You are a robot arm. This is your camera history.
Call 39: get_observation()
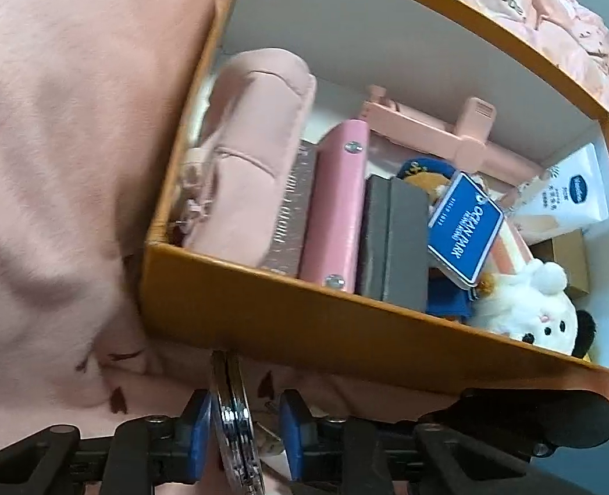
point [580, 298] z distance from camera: 0.27 m
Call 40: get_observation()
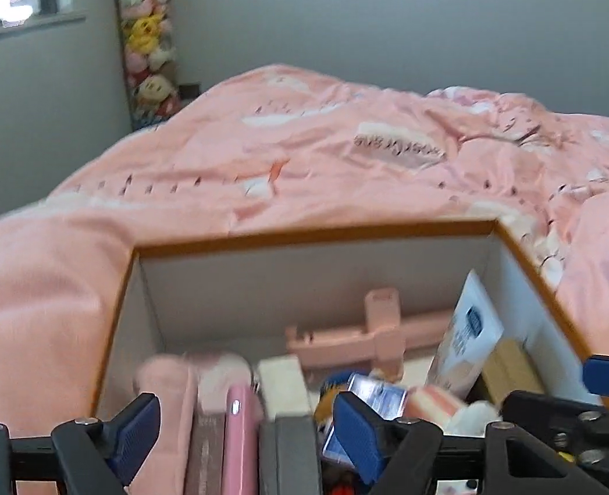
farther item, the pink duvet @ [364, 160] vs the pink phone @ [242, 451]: The pink duvet
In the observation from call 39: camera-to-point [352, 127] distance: 0.20 m
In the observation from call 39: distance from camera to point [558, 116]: 0.29 m
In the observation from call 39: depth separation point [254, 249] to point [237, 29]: 0.11 m
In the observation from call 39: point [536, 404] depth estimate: 0.18 m
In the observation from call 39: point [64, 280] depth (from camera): 0.11 m
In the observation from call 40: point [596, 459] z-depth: 0.09 m
